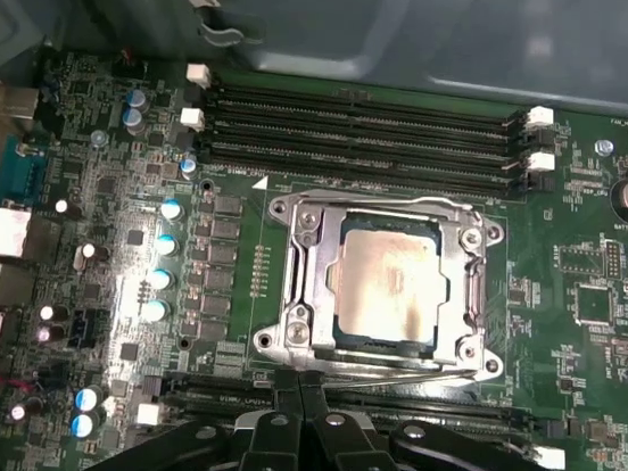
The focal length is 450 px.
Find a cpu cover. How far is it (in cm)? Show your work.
Position in the image: (323, 246)
Opposite edges: (375, 379), (387, 199)
Size in pixels = sqrt((387 - 375)^2 + (379 - 199)^2) = 180 px
Actual size: about 7.4 cm
Depth = focal length * actual size / size in pixels = 450 * 7.4 / 180 = 18.5 cm
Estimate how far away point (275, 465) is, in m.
0.086
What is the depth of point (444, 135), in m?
0.201
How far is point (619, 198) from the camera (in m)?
0.198
